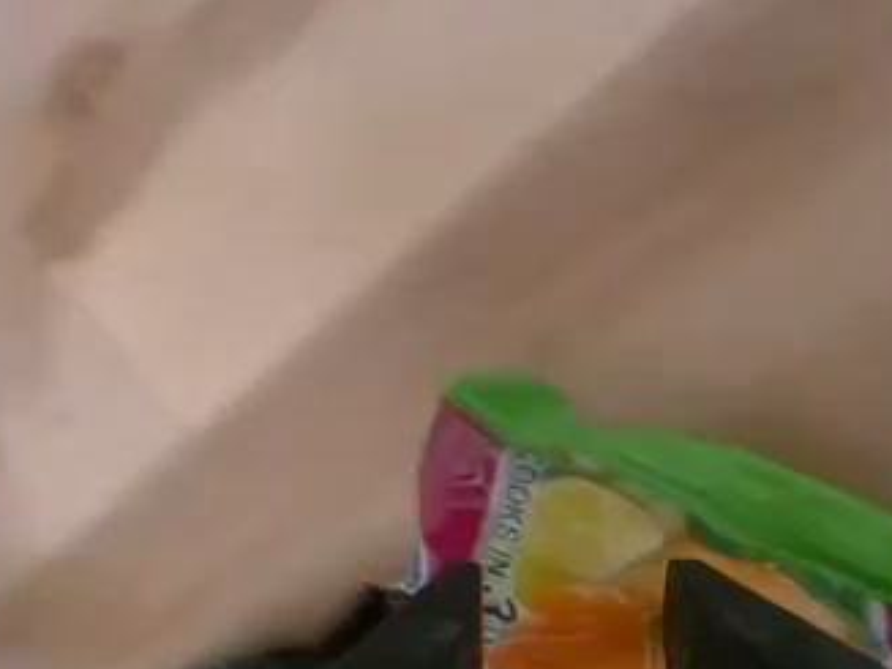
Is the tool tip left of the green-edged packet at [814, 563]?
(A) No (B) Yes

(B)

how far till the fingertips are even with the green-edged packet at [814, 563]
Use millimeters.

11 mm

